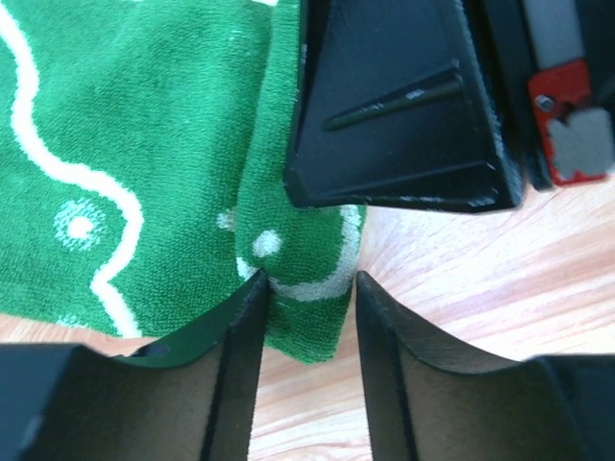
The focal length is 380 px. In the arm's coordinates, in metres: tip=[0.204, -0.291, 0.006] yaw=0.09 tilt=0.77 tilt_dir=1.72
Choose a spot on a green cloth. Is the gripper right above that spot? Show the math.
Green cloth: at (146, 109)
Where the gripper would land: (311, 284)
Gap right in the picture ≈ -0.059 m
Gap up in the picture ≈ 0.067 m
Picture right, in the arm's axes = (cos(yaw), sin(yaw)) = (cos(0.09), sin(0.09)) = (0.996, 0.090)
Picture up, in the arm's axes = (-sin(yaw), cos(yaw)) = (-0.090, 0.996)
Move = gap right × picture right + gap up × picture up = -0.059 × (0.996, 0.090) + 0.067 × (-0.090, 0.996) = (-0.065, 0.061) m
New position = tip + move = (0.204, -0.291) + (-0.065, 0.061) = (0.139, -0.230) m
Distance to move = √((-0.065)² + 0.061²) = 0.089 m
Lined up (within 0.02 m)? 0.089 ≥ 0.02, so no
